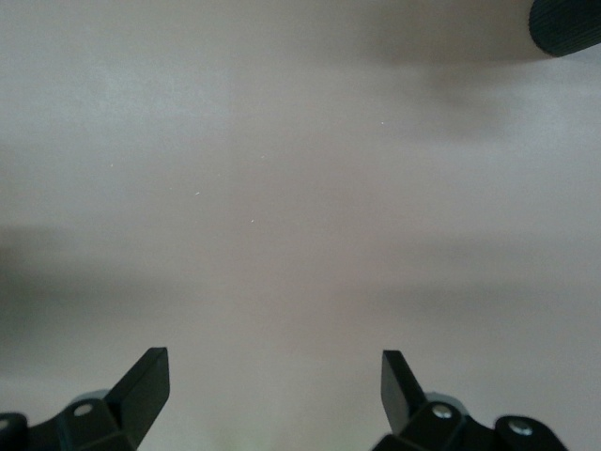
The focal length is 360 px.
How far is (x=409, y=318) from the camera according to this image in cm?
56.3

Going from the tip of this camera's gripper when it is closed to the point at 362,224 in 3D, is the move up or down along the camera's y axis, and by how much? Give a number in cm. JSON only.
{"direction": "up", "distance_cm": 6.4}

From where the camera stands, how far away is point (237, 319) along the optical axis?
1.869 ft

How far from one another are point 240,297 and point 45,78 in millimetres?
416

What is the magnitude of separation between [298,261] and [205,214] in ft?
0.507

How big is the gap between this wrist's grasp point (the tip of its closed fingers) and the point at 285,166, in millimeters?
385

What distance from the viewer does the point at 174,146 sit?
0.518 m

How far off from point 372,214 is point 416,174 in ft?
0.278

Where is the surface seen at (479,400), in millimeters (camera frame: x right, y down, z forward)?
(288, 284, 588)

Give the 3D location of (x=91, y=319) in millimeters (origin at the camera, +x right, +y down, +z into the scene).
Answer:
(-337, 148, 575)

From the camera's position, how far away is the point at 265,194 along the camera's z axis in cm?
52.9

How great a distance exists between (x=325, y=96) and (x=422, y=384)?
0.472 metres

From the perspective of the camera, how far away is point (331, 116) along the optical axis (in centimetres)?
50.6

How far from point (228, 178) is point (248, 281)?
157 mm

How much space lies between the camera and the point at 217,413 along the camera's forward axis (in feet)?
1.985

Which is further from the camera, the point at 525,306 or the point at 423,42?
the point at 525,306

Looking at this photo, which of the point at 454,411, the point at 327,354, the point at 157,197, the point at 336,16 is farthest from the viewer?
the point at 327,354

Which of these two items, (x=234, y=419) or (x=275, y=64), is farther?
(x=234, y=419)

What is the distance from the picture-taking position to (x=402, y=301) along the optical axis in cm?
55.7

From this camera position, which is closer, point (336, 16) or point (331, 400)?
point (336, 16)

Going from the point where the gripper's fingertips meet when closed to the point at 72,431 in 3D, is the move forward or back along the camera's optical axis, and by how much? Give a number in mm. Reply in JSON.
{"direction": "back", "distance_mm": 65}

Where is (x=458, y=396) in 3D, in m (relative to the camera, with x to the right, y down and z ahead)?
(0.254, 0.276, 0.588)

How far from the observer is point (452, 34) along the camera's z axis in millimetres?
481

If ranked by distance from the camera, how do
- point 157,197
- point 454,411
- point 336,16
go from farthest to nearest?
point 157,197 → point 336,16 → point 454,411

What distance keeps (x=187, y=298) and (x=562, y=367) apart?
605 millimetres

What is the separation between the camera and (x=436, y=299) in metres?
0.555

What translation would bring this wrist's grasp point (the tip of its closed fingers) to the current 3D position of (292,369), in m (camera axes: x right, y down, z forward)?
(-0.006, 0.171, 0.421)
